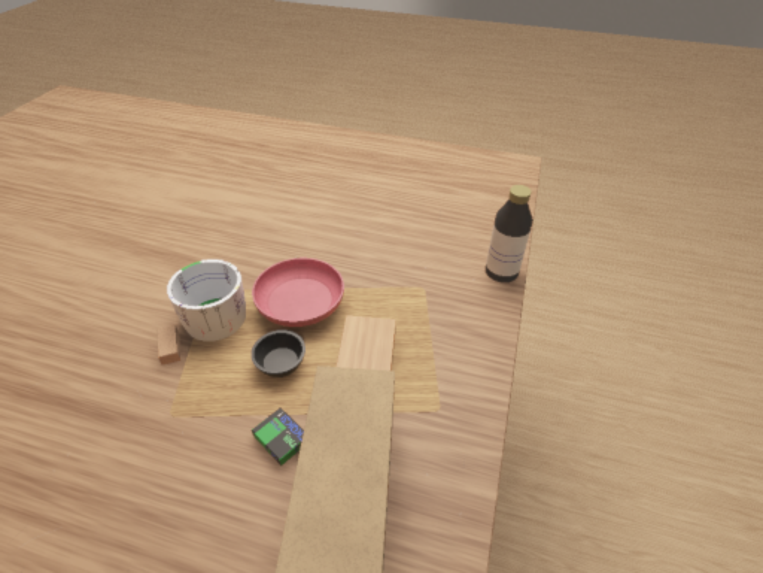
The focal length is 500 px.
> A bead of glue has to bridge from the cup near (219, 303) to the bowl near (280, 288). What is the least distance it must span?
1.0 centimeters
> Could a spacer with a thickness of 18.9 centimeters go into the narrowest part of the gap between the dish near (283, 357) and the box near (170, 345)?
no
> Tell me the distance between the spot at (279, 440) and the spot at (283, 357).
13.5 centimeters
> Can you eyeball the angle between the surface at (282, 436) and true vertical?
90 deg
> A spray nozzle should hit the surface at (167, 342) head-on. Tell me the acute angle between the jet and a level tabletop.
89 deg
